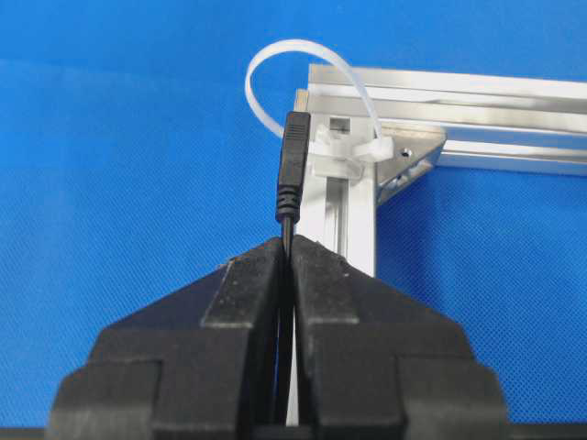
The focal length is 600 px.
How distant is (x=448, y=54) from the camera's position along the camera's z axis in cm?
30.2

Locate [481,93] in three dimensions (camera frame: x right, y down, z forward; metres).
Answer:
(0.079, -0.056, 0.245)

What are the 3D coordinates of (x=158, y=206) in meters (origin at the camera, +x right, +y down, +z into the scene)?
(-0.056, -0.009, 0.253)

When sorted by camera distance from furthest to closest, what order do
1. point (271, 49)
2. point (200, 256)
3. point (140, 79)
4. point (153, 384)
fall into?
point (140, 79), point (200, 256), point (271, 49), point (153, 384)

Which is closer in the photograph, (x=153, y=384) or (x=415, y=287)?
(x=153, y=384)

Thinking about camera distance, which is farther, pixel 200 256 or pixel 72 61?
pixel 72 61

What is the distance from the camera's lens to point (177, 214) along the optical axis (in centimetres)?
25.1

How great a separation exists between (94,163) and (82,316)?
0.239ft

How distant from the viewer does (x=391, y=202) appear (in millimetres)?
255

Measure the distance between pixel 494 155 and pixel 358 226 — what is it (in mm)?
77

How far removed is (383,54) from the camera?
301 millimetres

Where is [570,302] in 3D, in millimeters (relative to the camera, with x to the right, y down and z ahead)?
(110, 29, 232)

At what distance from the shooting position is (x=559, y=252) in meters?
0.243

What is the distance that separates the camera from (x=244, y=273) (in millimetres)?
118

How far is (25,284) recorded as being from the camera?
0.233 m

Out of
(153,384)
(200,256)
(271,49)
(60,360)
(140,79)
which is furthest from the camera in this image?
(140,79)

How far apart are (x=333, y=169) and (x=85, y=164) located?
0.114m

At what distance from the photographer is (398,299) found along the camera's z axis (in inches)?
4.01

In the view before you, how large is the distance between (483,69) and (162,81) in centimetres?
15.9

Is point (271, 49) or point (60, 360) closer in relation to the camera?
point (271, 49)

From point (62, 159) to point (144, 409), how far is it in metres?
0.220

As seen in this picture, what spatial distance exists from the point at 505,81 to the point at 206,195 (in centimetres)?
13.4

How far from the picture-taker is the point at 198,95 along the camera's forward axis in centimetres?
28.5
